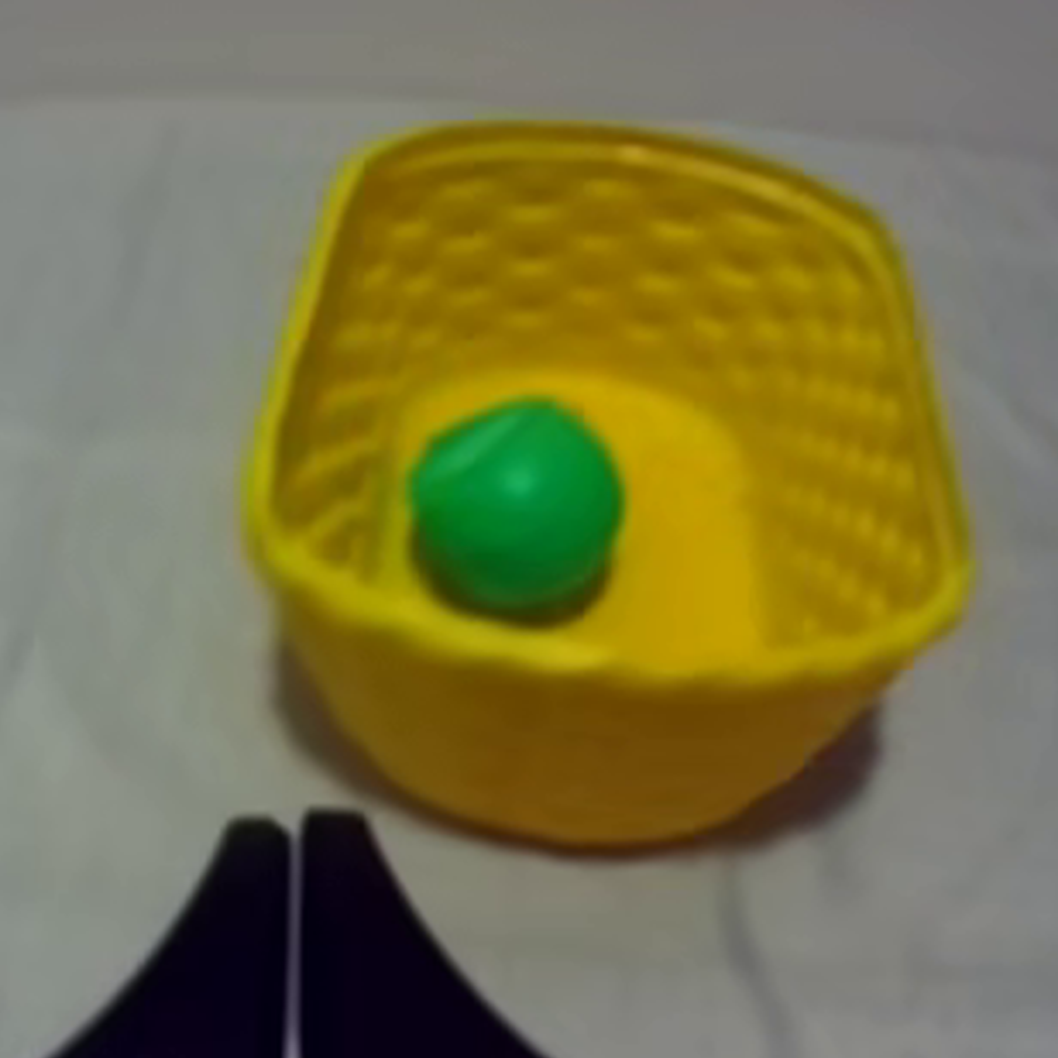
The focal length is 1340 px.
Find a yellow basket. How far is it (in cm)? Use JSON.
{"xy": [633, 733], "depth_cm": 29.9}
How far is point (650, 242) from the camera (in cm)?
43.8
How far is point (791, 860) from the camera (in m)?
0.362
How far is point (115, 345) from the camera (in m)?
0.495
